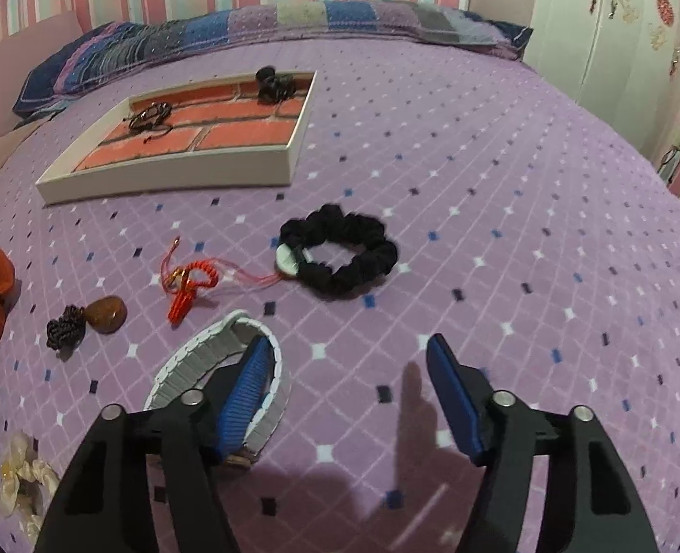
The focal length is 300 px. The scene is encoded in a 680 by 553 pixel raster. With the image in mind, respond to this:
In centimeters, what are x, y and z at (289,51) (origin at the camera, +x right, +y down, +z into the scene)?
(-12.9, -56.0, 57.7)

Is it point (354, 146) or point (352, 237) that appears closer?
point (352, 237)

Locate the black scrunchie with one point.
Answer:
(345,253)

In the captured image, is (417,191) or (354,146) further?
(354,146)

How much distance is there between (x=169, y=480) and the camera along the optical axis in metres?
0.04

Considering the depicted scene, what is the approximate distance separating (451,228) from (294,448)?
0.17m

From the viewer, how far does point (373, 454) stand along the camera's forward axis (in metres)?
0.11

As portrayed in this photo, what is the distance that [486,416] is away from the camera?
67mm

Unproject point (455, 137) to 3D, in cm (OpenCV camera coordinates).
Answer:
(12.8, -15.4, 28.6)

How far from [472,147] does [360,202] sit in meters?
0.16

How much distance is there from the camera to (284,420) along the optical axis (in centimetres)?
11.8

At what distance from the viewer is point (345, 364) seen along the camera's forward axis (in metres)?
0.14

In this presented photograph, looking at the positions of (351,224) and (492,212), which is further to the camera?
(492,212)

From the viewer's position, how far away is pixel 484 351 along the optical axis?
0.14 m

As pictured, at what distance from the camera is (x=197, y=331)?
14.3cm

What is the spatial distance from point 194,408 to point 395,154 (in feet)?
0.85

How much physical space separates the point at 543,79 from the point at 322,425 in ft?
3.90

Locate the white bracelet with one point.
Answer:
(187, 363)

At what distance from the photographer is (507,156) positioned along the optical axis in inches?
10.62
